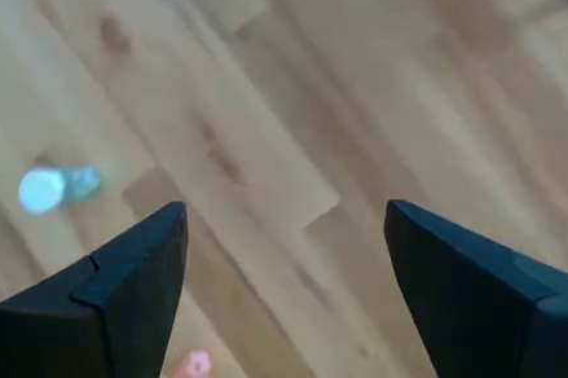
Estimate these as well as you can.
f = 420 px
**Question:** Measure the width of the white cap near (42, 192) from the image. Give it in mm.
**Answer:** Roughly 31 millimeters.

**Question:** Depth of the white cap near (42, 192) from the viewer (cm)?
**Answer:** It's 26.7 centimeters away.

